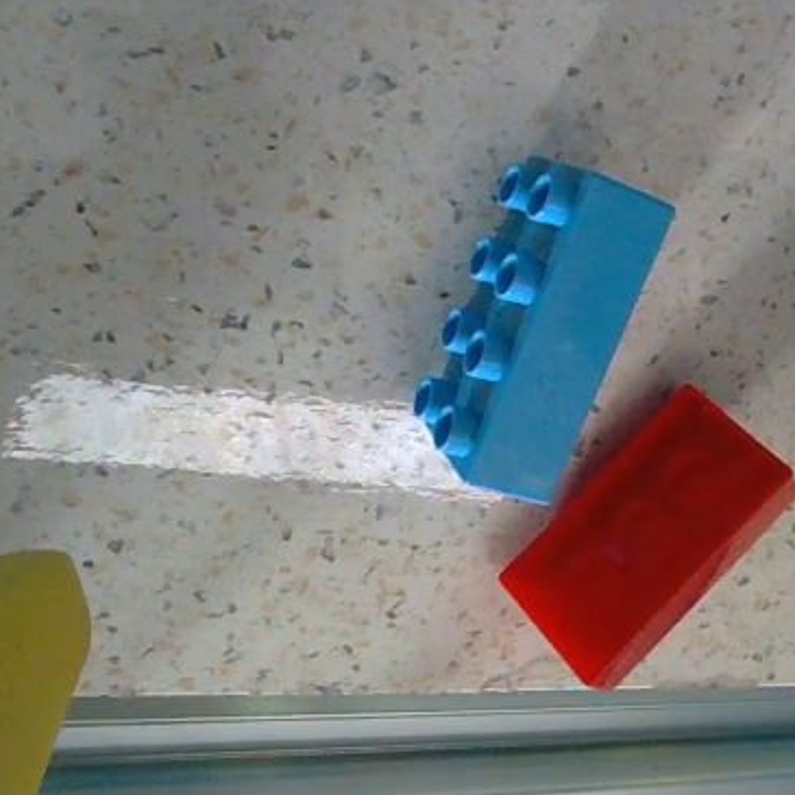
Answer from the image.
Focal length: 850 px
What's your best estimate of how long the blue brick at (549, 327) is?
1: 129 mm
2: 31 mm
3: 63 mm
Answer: 3
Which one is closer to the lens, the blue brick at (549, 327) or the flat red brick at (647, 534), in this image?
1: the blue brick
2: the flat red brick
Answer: 1
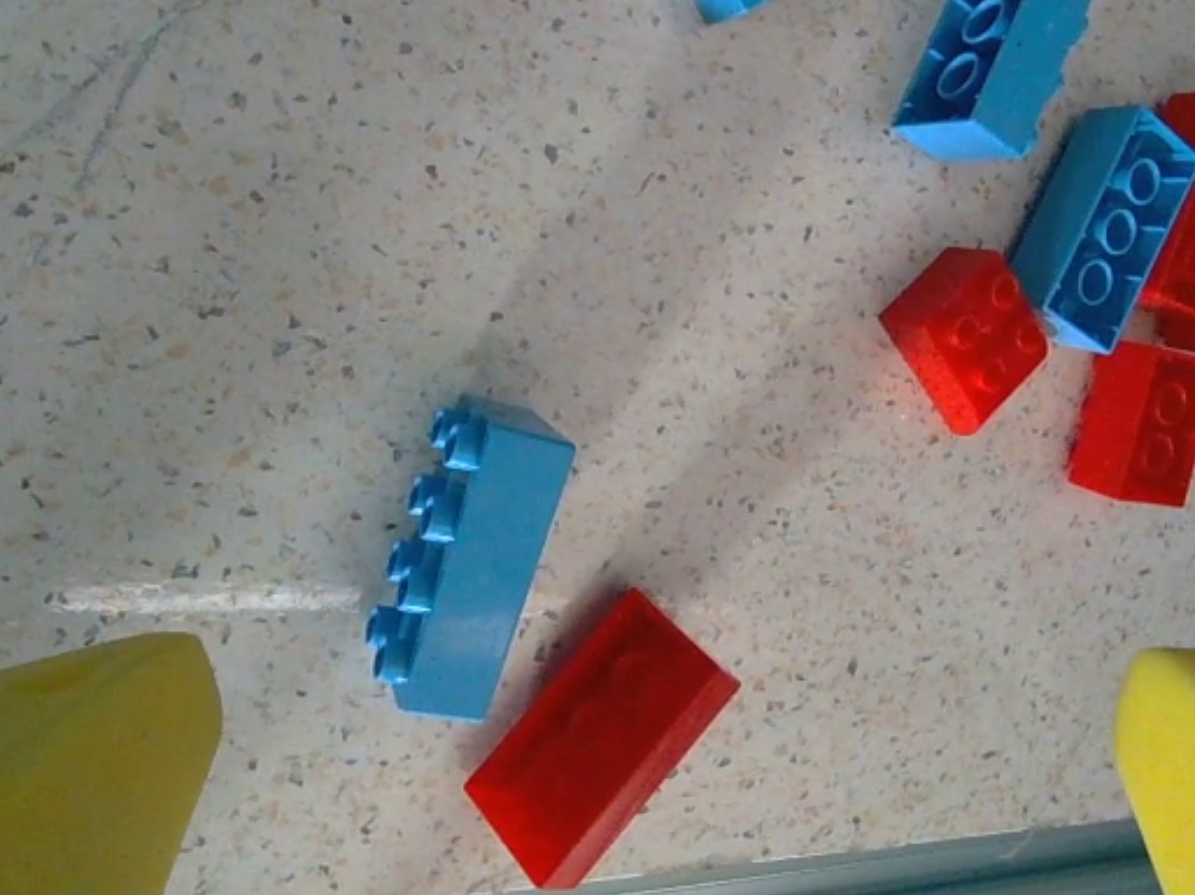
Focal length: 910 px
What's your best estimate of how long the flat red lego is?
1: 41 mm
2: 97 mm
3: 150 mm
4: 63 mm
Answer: 4
